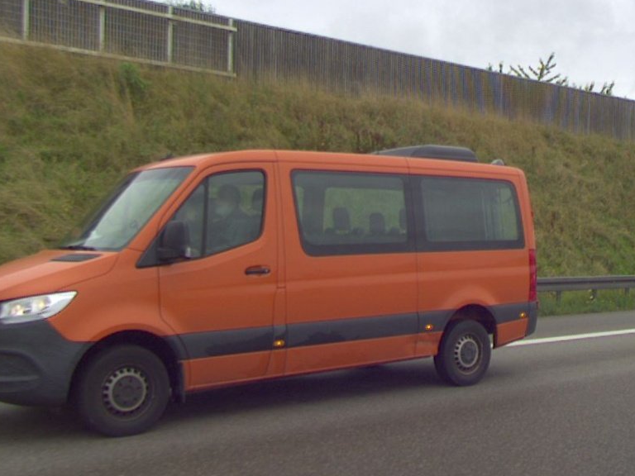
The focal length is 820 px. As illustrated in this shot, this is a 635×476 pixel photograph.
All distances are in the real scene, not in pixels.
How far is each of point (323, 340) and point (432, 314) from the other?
52.4 inches

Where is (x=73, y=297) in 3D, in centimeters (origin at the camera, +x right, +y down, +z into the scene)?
(-188, 45, 671)

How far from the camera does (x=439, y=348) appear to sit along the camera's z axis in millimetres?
8347

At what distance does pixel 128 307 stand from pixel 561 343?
24.2 feet

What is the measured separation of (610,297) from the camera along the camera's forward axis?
1943 centimetres

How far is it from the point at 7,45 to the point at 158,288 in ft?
57.2

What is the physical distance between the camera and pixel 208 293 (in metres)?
6.93

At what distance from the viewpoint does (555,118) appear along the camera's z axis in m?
36.1

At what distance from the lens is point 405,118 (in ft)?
92.0

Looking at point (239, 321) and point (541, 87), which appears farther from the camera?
point (541, 87)

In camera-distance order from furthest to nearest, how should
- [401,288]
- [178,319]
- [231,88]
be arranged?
[231,88] > [401,288] > [178,319]

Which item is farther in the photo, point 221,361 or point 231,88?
point 231,88

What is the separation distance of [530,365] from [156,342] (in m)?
4.84

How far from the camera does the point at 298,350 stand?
24.3 ft

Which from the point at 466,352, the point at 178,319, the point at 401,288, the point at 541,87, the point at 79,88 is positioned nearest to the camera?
the point at 178,319

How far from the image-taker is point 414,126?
28.5 metres

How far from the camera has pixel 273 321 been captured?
726 cm

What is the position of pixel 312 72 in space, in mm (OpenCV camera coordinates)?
(-98, -5569, 28957)

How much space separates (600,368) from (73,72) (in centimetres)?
1726

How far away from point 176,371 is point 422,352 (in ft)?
8.61

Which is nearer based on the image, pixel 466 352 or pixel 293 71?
pixel 466 352

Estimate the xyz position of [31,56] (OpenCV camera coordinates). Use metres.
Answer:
(-7.35, -4.55, 22.56)

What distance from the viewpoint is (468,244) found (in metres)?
8.57
